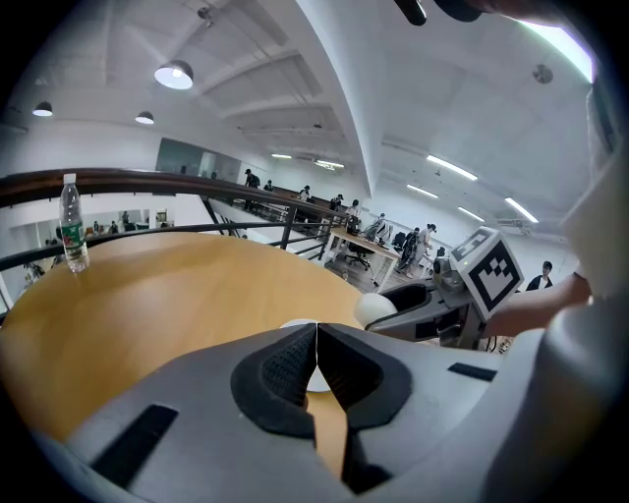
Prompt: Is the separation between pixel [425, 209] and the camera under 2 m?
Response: No

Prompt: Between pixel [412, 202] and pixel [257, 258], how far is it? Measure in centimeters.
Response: Around 636.9 cm

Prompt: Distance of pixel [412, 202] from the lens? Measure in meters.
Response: Around 5.086 m

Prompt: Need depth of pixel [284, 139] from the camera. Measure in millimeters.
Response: Around 5114 mm

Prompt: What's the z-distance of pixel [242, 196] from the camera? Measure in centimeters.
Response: Around 74.7 cm

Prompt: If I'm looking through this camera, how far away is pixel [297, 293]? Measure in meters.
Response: Around 0.412 m

